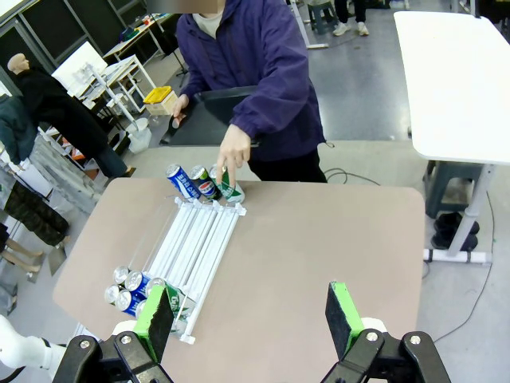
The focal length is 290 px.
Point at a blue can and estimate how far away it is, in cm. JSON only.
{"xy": [176, 175], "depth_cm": 80.3}
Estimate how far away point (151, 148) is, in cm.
295.1
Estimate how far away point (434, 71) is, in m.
0.87
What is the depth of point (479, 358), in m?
0.94
